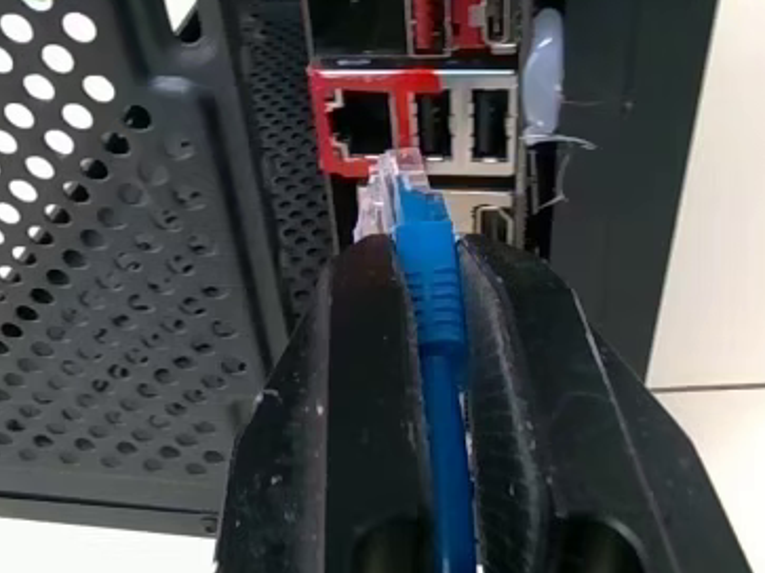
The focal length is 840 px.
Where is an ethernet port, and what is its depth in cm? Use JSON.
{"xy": [361, 114], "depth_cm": 13.5}
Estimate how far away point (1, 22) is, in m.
0.125
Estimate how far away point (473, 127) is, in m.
0.134
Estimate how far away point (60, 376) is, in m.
0.174
